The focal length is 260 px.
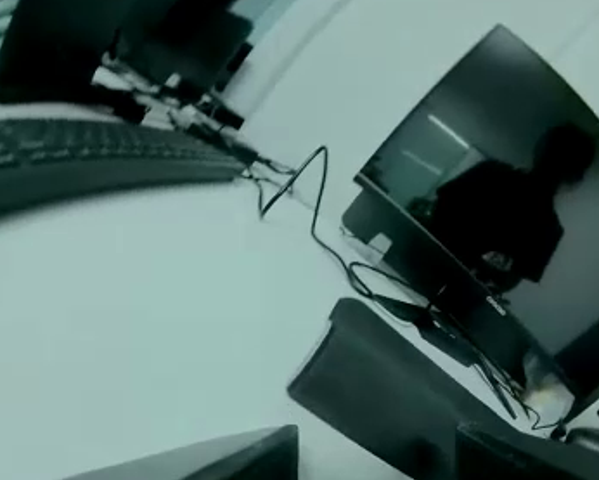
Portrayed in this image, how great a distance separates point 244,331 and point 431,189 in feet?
1.10

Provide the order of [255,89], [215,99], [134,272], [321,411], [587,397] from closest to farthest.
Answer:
1. [321,411]
2. [134,272]
3. [587,397]
4. [215,99]
5. [255,89]

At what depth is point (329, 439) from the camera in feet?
0.38

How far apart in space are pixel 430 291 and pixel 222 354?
43.7 cm

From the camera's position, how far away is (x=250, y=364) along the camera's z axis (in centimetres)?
14.1

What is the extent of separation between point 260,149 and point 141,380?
64.8 centimetres

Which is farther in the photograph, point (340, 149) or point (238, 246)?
point (340, 149)

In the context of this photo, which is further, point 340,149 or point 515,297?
point 340,149

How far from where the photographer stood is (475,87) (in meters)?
0.33

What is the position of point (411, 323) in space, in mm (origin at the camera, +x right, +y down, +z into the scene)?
(163, 121, 350)

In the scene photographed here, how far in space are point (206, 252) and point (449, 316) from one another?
16.49 inches

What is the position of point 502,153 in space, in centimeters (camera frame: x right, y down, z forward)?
(28.7, -14.8, 31.7)

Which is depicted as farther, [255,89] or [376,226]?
[255,89]

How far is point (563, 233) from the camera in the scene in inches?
11.04

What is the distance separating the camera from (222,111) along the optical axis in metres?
0.55

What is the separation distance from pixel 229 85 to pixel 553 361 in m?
0.95

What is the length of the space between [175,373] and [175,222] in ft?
0.46

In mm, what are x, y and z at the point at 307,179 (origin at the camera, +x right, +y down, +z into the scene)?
(15, -140, 626)

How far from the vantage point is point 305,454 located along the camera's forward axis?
4.04 inches

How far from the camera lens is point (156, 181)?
0.26 meters

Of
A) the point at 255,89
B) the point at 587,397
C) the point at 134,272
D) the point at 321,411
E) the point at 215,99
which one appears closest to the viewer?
the point at 321,411

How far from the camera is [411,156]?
1.222 feet

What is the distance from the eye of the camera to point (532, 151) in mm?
298
